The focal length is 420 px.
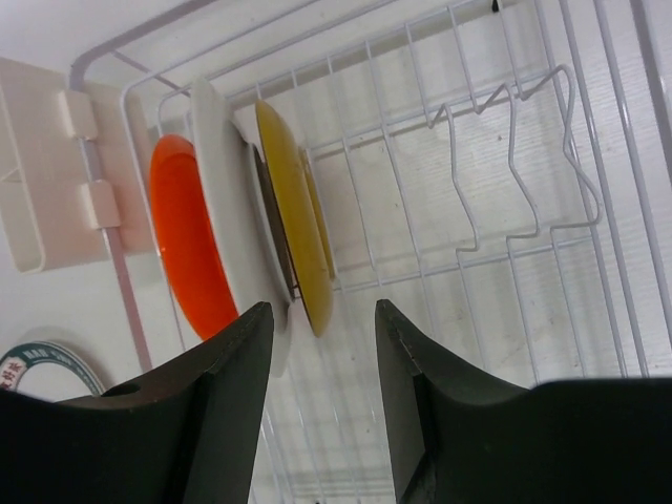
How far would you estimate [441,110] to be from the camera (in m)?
0.296

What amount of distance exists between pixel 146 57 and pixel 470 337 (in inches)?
14.43

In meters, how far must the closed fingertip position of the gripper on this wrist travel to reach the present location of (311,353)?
0.214

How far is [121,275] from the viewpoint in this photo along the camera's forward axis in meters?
0.267

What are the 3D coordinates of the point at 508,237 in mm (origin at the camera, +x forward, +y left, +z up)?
(293, -121, 12)

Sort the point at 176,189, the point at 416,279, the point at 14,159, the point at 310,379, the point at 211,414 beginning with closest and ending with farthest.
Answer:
the point at 211,414 < the point at 176,189 < the point at 14,159 < the point at 416,279 < the point at 310,379

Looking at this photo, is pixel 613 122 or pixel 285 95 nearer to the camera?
pixel 613 122

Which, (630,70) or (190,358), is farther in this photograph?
(630,70)

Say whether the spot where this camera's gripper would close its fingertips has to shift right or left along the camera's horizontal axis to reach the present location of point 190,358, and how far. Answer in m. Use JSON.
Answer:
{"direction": "left", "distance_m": 0.028}

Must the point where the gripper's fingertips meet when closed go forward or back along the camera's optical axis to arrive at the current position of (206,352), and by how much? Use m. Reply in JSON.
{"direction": "back", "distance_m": 0.053}

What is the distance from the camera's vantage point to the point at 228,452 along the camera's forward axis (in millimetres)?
86

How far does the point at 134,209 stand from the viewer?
0.283m

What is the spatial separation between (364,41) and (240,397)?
28.6 cm

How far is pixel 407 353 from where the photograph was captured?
9.3cm

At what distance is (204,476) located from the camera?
73 millimetres

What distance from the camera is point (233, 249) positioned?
0.587ft

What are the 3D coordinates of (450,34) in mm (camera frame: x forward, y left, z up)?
(291, -80, 156)

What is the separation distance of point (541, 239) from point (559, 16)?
0.148 metres

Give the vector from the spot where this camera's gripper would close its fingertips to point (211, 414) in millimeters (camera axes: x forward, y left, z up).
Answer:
(-74, 18, -10)

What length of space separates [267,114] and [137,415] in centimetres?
19.2

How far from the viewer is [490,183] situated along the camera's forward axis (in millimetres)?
294

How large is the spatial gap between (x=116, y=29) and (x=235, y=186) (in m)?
0.303

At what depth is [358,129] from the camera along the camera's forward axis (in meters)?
0.318

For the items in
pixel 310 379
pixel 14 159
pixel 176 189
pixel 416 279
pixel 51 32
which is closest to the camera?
pixel 176 189

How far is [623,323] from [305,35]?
311 mm

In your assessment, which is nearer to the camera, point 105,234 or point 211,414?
point 211,414

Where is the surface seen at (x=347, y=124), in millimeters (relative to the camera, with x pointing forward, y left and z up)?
(321, -7, 101)
